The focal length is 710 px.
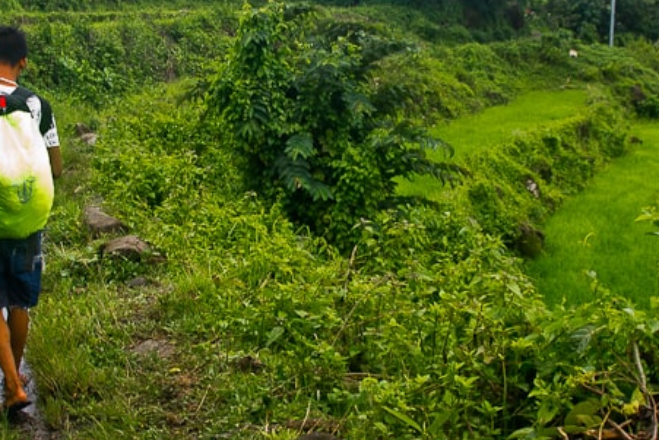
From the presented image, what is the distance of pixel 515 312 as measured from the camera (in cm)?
310

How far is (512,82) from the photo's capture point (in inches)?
940

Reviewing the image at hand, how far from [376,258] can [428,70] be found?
14629 mm

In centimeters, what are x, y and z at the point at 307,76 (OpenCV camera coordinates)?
(-23, -148, 714)

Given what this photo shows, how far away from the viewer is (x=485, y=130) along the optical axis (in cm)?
1679

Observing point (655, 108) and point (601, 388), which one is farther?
point (655, 108)

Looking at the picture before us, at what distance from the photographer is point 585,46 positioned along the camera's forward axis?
30.3 m

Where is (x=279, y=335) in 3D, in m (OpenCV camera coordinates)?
(-0.28, 0.63, 3.98)

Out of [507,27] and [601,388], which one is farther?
[507,27]

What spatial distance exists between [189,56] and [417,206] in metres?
11.9

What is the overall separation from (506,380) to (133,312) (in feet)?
7.90

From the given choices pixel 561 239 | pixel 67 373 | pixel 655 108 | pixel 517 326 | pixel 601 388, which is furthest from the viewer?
pixel 655 108

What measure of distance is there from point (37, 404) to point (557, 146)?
14.2 metres

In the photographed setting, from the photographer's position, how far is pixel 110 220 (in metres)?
5.76

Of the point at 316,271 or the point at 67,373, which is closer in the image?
the point at 67,373

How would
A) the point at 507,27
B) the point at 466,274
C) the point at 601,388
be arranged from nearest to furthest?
the point at 601,388, the point at 466,274, the point at 507,27

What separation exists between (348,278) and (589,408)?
2.49 meters

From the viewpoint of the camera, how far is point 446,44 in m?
24.2

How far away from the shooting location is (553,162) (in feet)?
50.1

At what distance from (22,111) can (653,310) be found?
2.75 metres

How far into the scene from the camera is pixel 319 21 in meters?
8.20

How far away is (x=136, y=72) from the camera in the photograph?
51.1 ft

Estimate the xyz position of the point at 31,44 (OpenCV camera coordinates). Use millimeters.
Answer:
(-5853, -3454, 13454)
